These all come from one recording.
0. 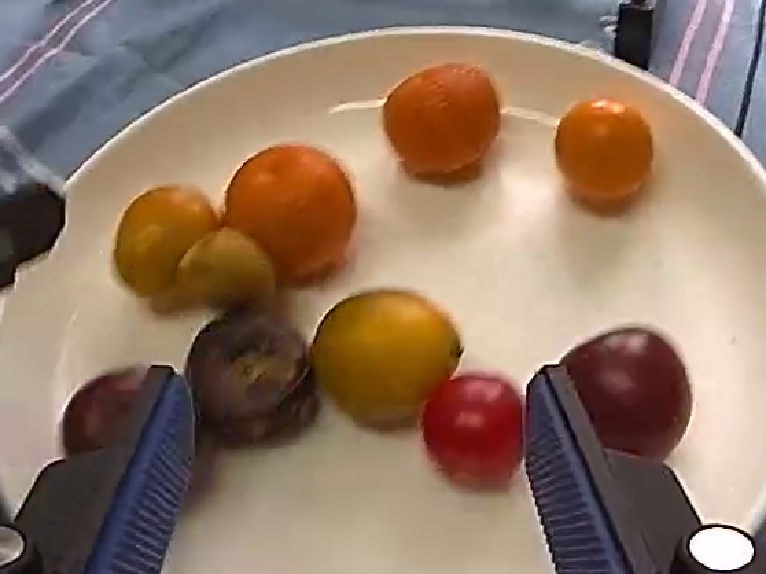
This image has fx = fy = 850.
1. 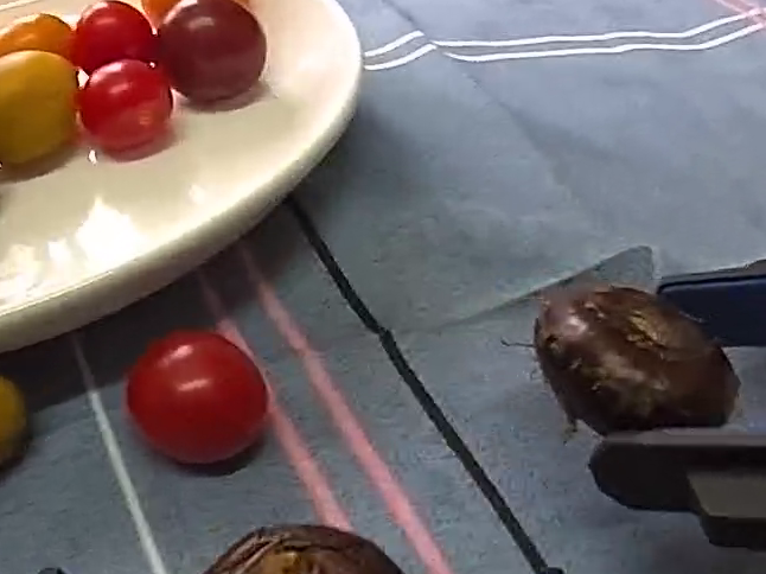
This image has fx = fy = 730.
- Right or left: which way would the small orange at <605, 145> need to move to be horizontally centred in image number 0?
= left
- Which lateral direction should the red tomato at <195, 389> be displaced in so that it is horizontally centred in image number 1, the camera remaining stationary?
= right
